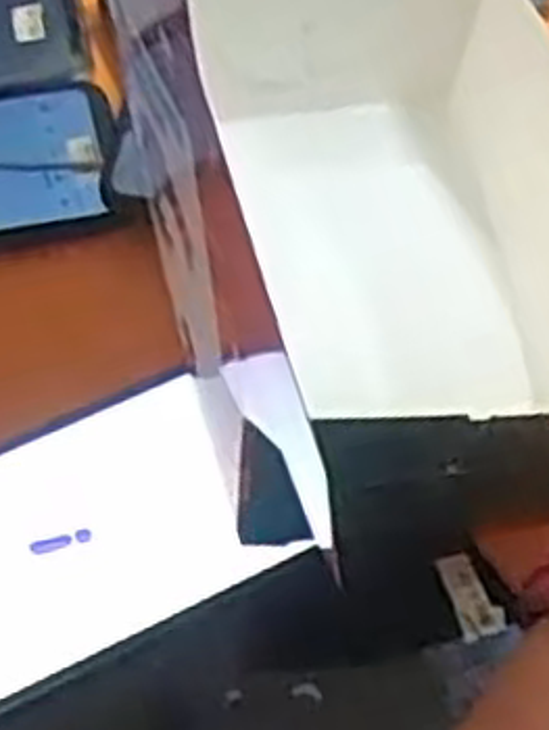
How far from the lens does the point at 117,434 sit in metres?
0.409

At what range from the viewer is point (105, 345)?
481mm

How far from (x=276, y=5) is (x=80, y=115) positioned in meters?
0.094

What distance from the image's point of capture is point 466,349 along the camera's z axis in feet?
1.613

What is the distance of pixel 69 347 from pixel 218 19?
12.3cm

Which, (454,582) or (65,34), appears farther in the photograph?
(65,34)

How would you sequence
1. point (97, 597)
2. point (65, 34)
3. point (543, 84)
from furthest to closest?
1. point (65, 34)
2. point (543, 84)
3. point (97, 597)

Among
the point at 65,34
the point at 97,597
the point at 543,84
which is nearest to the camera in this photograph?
the point at 97,597

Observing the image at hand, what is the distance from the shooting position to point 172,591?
38.1cm

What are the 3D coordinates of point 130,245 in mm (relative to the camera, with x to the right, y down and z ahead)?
(-51, -42, 476)

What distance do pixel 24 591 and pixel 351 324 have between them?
0.539ft

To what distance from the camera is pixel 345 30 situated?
1.527 ft

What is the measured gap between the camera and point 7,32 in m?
0.536

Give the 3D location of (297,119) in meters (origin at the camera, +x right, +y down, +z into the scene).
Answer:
(0.008, -0.086, 0.486)

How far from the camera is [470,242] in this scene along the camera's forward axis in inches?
18.72

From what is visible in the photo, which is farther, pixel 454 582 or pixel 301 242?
pixel 301 242

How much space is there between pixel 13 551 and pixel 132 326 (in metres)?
0.117

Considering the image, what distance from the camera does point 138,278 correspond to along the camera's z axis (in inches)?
18.80

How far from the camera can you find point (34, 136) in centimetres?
49.6

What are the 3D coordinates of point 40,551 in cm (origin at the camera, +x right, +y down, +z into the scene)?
(-6.8, 5.4, 38.9)

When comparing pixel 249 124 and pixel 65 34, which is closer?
pixel 249 124

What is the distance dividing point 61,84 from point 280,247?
0.115 metres

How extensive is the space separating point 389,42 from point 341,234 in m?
0.067
